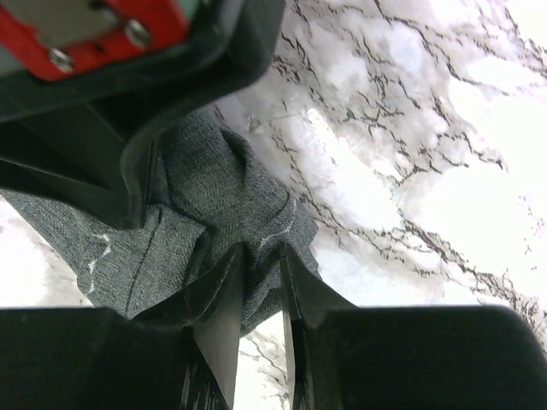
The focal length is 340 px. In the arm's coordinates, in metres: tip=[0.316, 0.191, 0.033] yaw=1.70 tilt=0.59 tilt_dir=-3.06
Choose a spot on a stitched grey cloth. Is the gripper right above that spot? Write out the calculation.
Stitched grey cloth: at (217, 200)
Spot straight below the gripper: (262, 251)
Error right in the image ≈ -0.019 m
Error up in the image ≈ 0.023 m
Image right, in the arm's axes = (cos(yaw), sin(yaw)) = (cos(1.70), sin(1.70)) = (-0.129, 0.992)
Image up, in the arm's axes = (-sin(yaw), cos(yaw)) = (-0.992, -0.129)
Move = error right · image right + error up · image up = -0.019 · (-0.129, 0.992) + 0.023 · (-0.992, -0.129) = (-0.020, -0.022) m
New position = tip + move = (0.316, 0.191) + (-0.020, -0.022) = (0.296, 0.169) m
Distance to move = √((-0.020)² + (-0.022)²) = 0.030 m
Lined up (within 0.02 m)? 0.030 ≥ 0.02, so no
